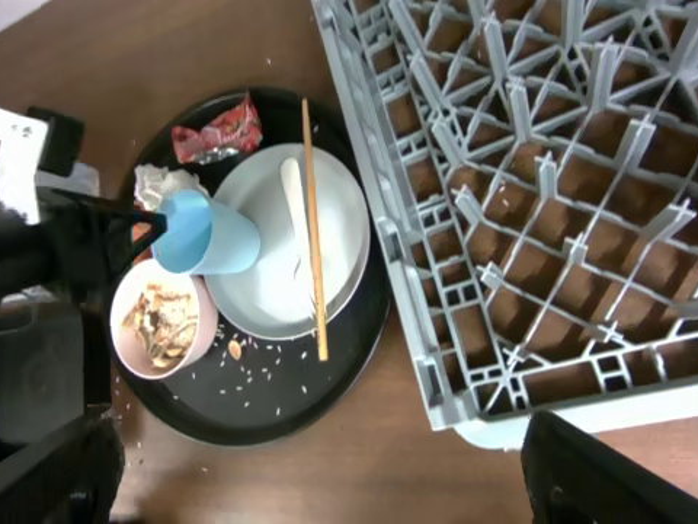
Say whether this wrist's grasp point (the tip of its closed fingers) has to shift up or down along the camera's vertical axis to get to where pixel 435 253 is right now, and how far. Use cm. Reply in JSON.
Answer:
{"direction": "up", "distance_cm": 4.1}

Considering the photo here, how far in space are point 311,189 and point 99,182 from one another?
333 millimetres

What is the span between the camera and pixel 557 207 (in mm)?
364

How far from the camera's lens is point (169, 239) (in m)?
0.414

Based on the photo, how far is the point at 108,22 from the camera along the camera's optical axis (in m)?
0.620

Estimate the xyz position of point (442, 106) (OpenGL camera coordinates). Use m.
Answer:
(0.078, 0.130, -0.401)

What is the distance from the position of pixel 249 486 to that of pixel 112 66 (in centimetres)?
55.1

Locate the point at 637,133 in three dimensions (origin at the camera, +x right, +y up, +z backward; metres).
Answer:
(0.179, 0.080, -0.305)

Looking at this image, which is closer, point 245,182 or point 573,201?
point 573,201

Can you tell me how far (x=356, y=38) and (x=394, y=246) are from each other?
219 millimetres

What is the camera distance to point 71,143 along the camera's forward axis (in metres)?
0.318

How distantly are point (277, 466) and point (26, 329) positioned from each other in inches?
16.23

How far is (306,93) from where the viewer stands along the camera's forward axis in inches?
18.89

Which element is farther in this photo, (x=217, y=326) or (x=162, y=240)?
(x=217, y=326)

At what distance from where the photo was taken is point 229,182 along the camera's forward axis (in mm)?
480

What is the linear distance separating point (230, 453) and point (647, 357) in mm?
369

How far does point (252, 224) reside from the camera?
0.465 metres

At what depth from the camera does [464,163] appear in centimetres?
38.8

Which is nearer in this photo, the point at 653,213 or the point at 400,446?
the point at 653,213

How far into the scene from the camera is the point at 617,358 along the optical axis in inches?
13.14

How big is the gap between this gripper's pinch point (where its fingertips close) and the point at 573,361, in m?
0.299

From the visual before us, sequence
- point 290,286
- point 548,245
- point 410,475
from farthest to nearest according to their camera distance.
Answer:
point 290,286, point 410,475, point 548,245

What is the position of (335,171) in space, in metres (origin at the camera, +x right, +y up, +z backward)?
(-0.014, 0.084, -0.437)

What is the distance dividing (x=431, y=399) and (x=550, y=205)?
0.176 metres

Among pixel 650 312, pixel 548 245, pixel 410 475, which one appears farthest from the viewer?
pixel 410 475

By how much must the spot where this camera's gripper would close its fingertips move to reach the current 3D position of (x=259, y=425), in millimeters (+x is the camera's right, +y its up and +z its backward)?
(-80, -123, -356)

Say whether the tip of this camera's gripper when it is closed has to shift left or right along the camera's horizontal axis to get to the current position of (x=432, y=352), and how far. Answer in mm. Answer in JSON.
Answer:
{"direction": "right", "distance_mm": 62}
